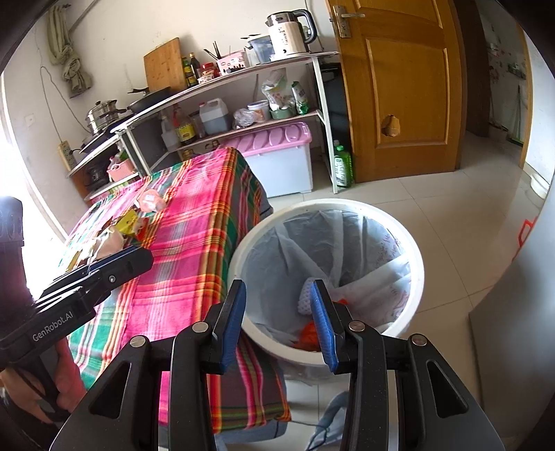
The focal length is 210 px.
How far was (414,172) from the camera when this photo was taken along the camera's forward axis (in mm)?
1051

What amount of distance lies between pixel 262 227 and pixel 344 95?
100.0cm

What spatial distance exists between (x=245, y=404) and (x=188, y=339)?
0.475 ft

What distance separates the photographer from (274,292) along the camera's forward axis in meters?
0.35

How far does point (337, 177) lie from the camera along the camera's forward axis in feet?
3.58

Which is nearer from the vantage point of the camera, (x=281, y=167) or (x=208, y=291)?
(x=208, y=291)

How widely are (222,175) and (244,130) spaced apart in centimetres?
87.4

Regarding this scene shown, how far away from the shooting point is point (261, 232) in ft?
1.03

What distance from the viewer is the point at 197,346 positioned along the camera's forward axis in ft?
0.21

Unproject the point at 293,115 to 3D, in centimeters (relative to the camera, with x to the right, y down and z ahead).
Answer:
(9.8, -67.2, 107.7)

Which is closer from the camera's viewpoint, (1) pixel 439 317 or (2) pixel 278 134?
(1) pixel 439 317

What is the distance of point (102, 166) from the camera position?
1.07 meters

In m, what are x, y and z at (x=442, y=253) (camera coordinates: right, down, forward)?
(0.687, 0.083, 0.682)

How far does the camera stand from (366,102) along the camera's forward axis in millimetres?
818

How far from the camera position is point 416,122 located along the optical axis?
0.85m

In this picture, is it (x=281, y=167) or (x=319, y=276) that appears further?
(x=281, y=167)

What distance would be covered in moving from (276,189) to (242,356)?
3.387 ft

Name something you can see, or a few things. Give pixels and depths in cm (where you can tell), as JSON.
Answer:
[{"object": "white trash bin", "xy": [415, 264], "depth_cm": 21.2}, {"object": "white foam net", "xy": [302, 298]}]
